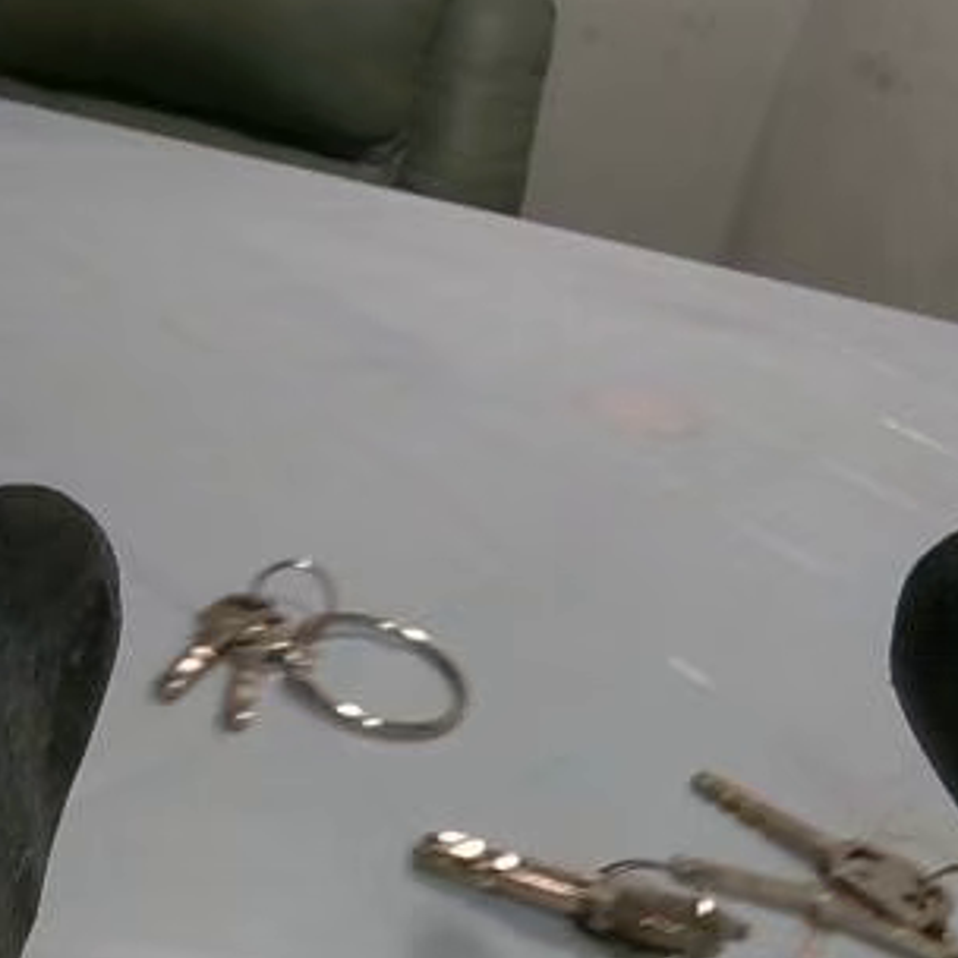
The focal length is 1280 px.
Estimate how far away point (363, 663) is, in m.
0.290
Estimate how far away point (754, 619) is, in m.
0.373
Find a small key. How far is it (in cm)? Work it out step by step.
Position in the image: (660, 924)
Edge pixels: (450, 832), (719, 949)
Size in the image = √((719 − 450)² + (949 − 832)²) = 293 px
Real size ≈ 5.2 cm
Distance = focal length × real size / size in the image = 1280 × 5.2 / 293 = 22.7 cm
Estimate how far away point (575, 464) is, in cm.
45.9
